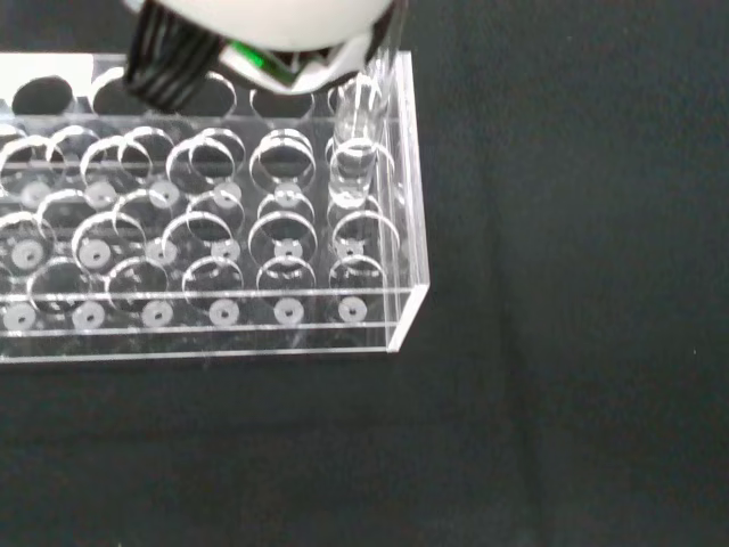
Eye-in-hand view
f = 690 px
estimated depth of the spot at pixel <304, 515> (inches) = 9.5
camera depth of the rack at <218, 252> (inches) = 10.3
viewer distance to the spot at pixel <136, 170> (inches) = 10.3
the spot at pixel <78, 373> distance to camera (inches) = 9.8
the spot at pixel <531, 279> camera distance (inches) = 11.0
